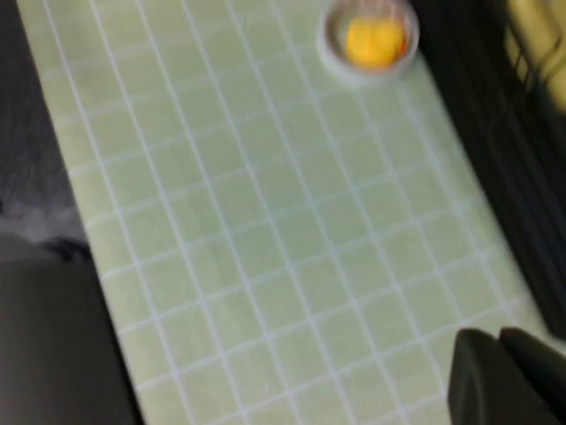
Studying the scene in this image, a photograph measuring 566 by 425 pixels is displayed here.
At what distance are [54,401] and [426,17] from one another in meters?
0.588

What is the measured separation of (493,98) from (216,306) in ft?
0.962

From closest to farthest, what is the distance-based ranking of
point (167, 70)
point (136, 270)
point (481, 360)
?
point (481, 360) → point (136, 270) → point (167, 70)

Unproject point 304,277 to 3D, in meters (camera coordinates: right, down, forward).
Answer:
(0.020, 0.046, 0.457)

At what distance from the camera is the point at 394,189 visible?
482mm

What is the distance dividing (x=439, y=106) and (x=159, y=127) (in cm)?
25.9

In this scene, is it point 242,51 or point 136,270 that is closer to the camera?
point 136,270

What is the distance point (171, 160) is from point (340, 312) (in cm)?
19.8

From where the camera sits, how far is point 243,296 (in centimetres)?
45.0

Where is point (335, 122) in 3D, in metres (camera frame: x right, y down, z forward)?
(0.050, -0.093, 0.493)

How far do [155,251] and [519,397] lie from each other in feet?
1.291

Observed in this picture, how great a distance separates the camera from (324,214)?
18.55 inches

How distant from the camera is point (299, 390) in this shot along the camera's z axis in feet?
1.431

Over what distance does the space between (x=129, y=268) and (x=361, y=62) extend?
27.6 centimetres

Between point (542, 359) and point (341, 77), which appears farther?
point (341, 77)

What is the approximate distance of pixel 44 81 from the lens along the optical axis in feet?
1.575

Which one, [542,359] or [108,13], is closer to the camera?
[542,359]

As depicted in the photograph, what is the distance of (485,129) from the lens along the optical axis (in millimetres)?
474

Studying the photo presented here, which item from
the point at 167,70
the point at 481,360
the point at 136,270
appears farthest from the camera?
the point at 167,70

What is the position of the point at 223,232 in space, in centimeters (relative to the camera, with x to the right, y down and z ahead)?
(-5.0, 0.7, 46.1)

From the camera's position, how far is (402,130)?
496 mm

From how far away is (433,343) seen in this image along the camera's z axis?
17.81 inches

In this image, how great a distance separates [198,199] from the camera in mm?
466
